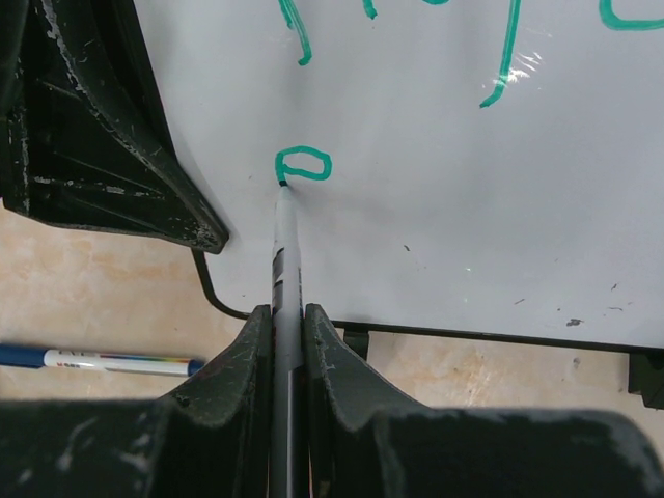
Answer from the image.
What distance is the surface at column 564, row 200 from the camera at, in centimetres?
17.6 cm

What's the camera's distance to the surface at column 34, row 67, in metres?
0.130 m

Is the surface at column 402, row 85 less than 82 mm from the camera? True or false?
False

